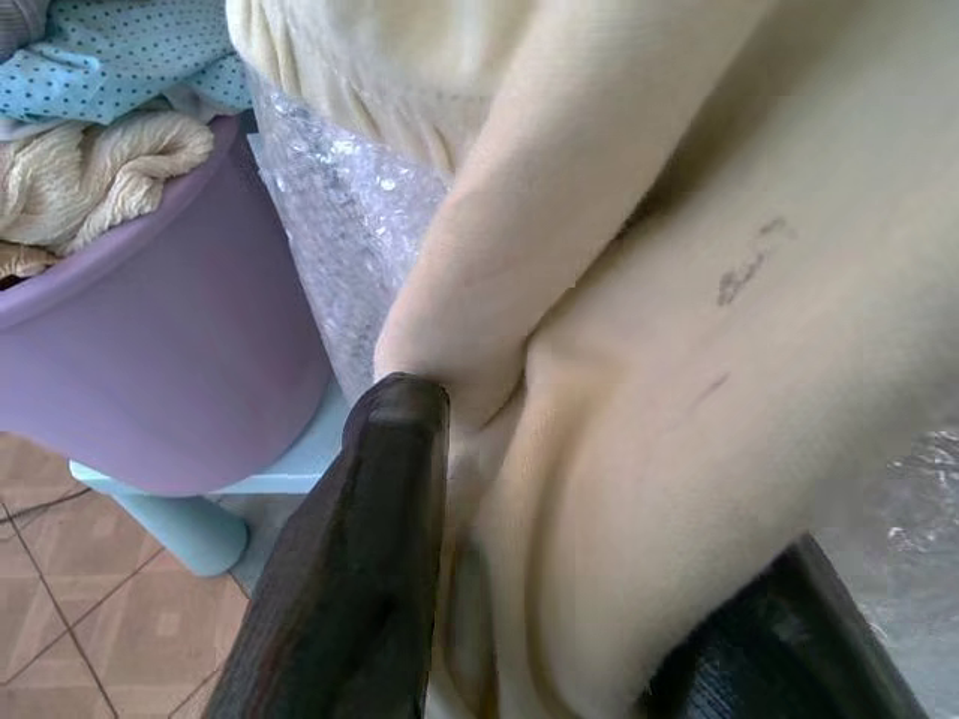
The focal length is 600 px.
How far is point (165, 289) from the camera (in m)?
0.344
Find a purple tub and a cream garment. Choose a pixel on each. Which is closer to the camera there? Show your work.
Purple tub: at (165, 363), depth ≈ 38.2 cm
Cream garment: at (81, 179), depth ≈ 28.0 cm
Comparison: 28.0 < 38.2
Closer: cream garment
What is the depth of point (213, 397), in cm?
43.6
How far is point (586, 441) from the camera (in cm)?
6.8
